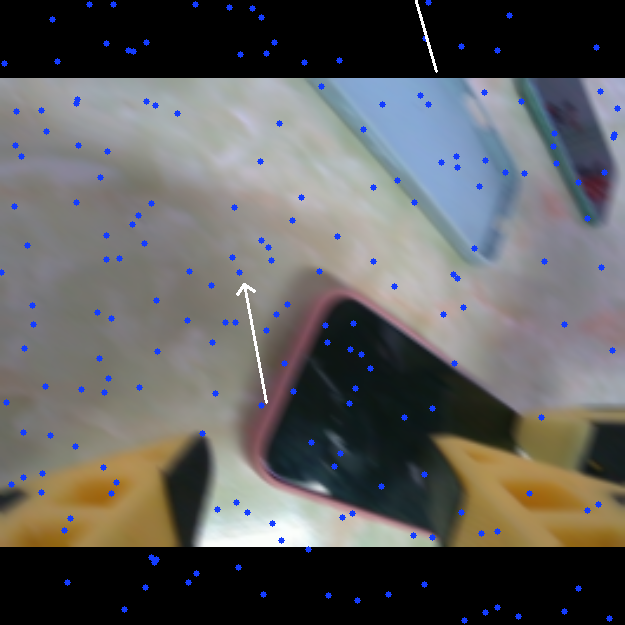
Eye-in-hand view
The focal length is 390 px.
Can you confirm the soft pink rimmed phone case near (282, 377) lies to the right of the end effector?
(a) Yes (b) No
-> b
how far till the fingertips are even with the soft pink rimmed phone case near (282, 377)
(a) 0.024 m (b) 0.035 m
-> b
